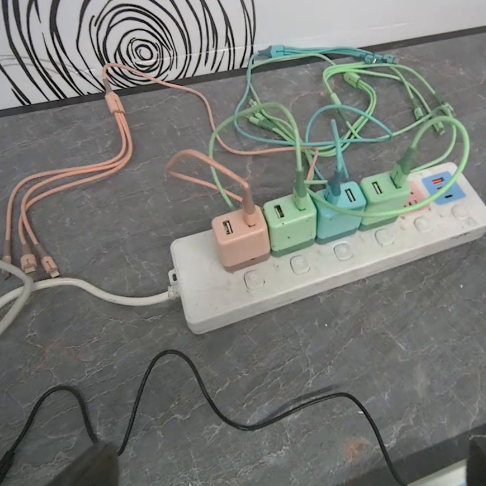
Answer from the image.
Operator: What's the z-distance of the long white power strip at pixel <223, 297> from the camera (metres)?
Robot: 0.309 m.
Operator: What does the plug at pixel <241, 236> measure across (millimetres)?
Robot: 40 mm.
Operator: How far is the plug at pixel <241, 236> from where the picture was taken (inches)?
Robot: 11.2 in.
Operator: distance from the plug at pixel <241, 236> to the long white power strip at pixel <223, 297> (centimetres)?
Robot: 5.5 cm.
